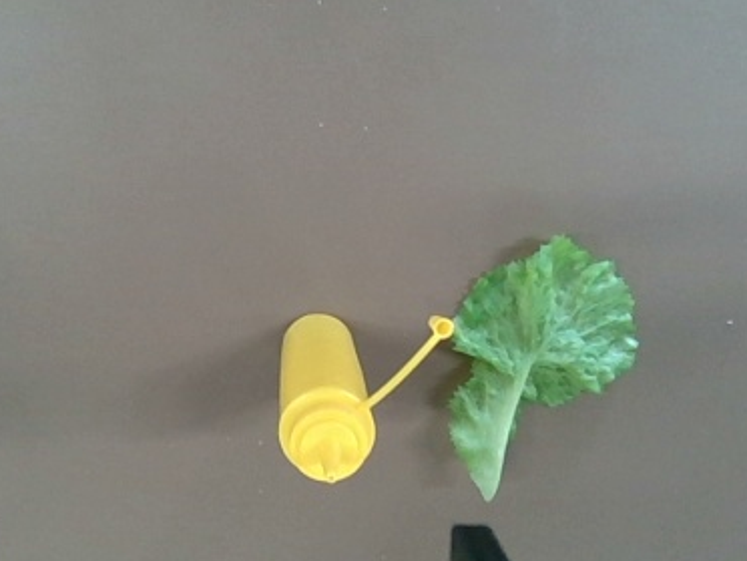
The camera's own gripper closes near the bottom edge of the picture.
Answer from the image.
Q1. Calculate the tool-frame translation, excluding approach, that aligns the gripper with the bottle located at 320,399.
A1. 32 millimetres right, then 33 millimetres down

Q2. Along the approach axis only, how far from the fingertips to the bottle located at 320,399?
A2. 212 millimetres

